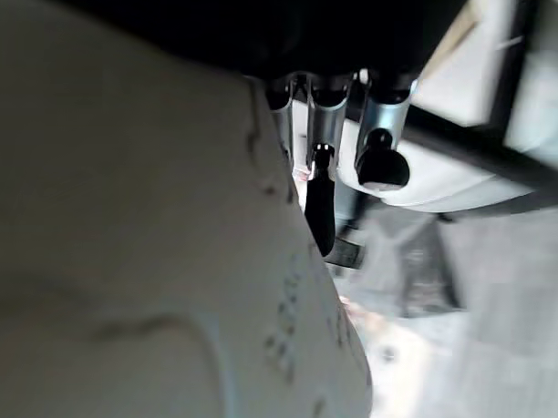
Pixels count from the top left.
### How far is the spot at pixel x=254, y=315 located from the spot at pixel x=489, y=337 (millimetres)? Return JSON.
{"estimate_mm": 1067}

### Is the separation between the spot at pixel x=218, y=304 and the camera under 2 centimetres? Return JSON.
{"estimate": false}

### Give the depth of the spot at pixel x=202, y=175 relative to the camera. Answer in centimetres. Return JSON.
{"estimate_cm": 5.4}

